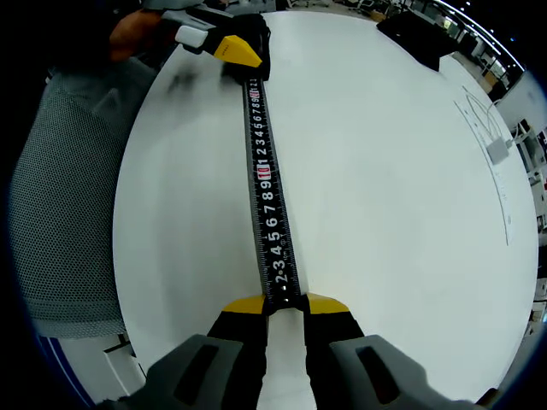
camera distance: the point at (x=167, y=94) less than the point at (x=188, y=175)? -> no
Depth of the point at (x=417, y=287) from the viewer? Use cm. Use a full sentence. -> The camera sees the point at (x=417, y=287) at a depth of 11.8 cm.
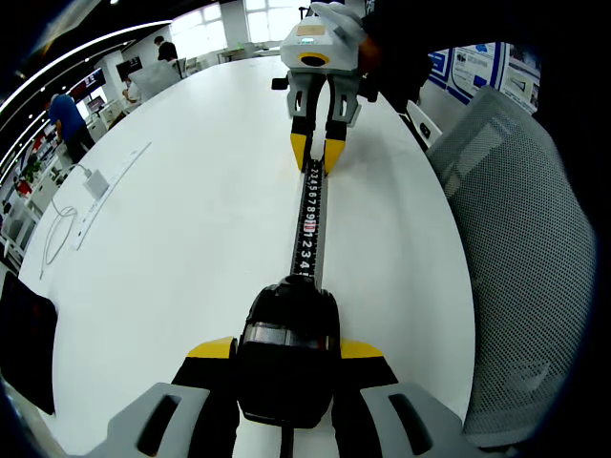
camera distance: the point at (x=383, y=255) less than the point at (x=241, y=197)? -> yes
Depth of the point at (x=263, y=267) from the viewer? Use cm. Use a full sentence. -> The camera sees the point at (x=263, y=267) at a depth of 18.2 cm.
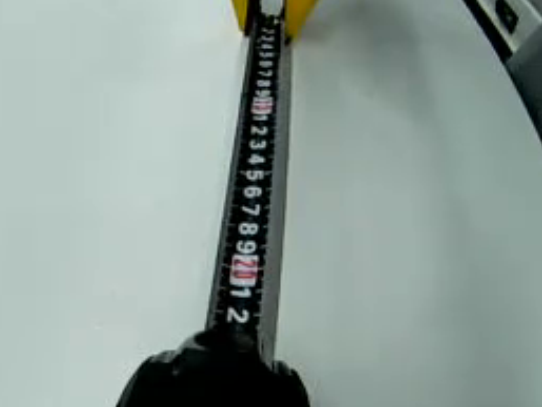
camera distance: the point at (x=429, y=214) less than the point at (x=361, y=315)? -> no
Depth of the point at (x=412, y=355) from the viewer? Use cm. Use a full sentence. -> The camera sees the point at (x=412, y=355) at a depth of 17.2 cm.
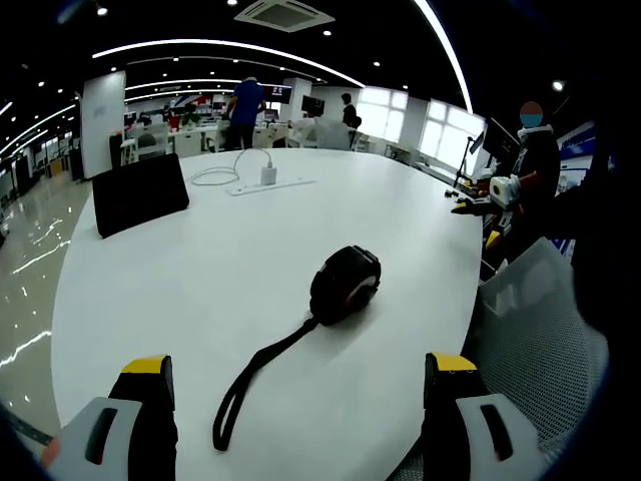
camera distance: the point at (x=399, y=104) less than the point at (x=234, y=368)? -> no
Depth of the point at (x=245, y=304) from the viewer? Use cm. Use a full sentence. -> The camera sees the point at (x=245, y=304) at a depth of 25.3 cm.
